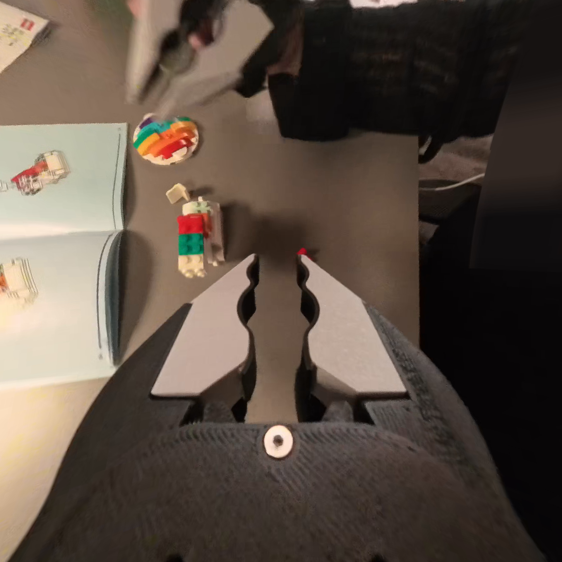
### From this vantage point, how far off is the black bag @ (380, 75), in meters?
0.234

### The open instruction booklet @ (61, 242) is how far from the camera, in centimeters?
19.3

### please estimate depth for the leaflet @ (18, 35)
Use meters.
0.263

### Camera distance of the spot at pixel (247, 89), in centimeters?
19.0

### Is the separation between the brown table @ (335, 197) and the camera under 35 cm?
yes

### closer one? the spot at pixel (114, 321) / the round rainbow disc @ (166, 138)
spot at pixel (114, 321)

